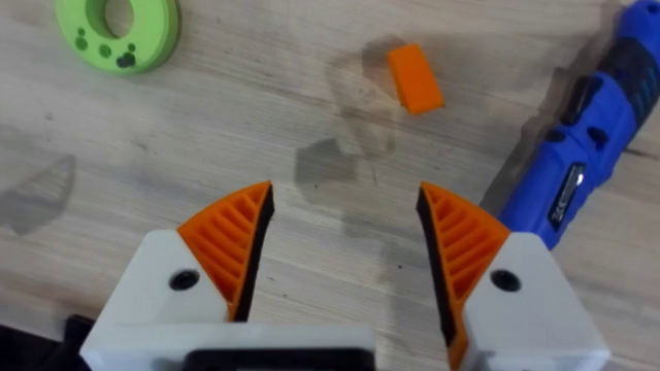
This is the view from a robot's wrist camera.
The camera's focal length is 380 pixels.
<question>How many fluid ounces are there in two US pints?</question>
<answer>32 fluid ounces</answer>
<question>How far is the blue screwdriver @ (578, 170) from me, looking through this camera?</question>
<answer>Looks like 26.2 cm.</answer>
<question>When you look at this picture and think about how far things are from the camera, which would you say is nearer, point (22, 149) or point (100, 45)?</question>
<answer>The nearer one is point (100, 45).</answer>
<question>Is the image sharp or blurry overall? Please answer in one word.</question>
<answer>Blurry</answer>
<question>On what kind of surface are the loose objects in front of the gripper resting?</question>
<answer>A light wooden surface</answer>
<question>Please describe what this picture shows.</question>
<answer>A gripper with orange and white fingers is positioned above a wooden surface holding a green ring-shaped object, a small orange block and a blue handheld tool.</answer>
